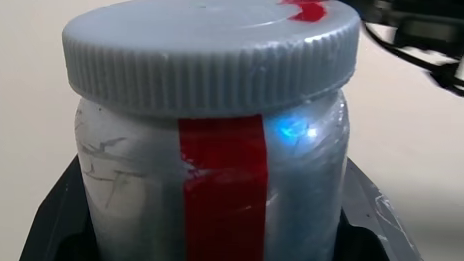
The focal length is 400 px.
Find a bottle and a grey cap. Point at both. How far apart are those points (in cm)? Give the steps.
Bottle: at (212, 125), depth ≈ 6.6 cm
Grey cap: at (228, 52), depth ≈ 6.0 cm
Difference across the image ≈ 1.1 cm
Depth difference = 6.6 − 6.0 = 0.6 cm
Total distance = √(difference across the image² + depth difference²) = √(1.1² + 0.6²) = 1.3 cm
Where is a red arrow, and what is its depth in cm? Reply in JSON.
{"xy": [315, 14], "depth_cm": 7.5}
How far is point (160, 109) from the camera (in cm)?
6.4
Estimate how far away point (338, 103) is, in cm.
7.4
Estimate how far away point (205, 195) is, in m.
0.069
